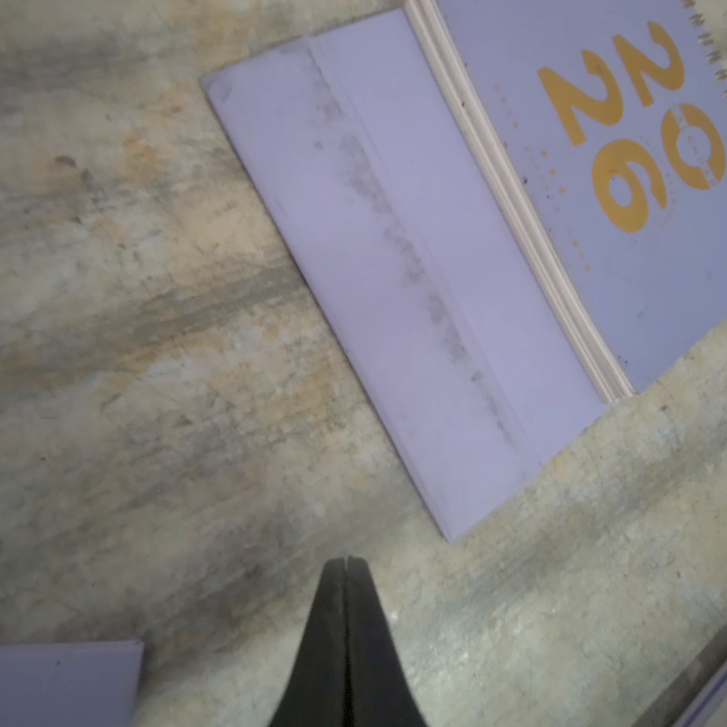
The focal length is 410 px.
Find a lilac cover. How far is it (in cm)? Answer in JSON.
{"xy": [331, 109], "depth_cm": 12.9}
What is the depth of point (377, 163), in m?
0.131
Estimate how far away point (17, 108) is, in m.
0.109
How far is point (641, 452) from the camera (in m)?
0.154
